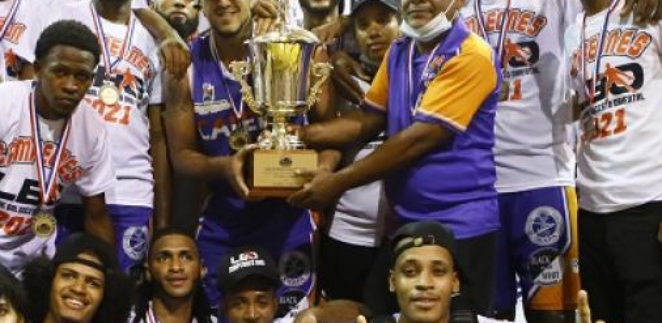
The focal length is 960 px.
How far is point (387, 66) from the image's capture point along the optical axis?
11.8 ft

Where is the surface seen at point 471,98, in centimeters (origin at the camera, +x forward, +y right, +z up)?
(330, 48, 22)

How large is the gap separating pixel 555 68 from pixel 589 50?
24cm

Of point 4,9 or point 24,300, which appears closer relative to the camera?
point 24,300

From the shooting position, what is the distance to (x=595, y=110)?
350 cm

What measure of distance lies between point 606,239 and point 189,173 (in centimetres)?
153

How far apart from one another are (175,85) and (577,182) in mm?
1544

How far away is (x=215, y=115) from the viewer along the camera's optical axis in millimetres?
3729

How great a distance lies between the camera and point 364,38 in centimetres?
397

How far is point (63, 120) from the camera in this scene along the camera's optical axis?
3366mm

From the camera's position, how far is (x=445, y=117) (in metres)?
3.27

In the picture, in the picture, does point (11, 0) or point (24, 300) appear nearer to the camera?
point (24, 300)

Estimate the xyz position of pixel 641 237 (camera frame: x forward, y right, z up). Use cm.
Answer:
(332, 104, -25)

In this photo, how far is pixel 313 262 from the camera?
3872 mm

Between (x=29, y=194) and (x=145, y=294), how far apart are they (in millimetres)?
651

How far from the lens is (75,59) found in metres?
3.24

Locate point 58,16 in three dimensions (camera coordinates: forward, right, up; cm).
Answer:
(386, -113, 60)

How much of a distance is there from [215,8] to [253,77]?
312 millimetres

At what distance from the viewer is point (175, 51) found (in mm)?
3572

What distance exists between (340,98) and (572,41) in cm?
93
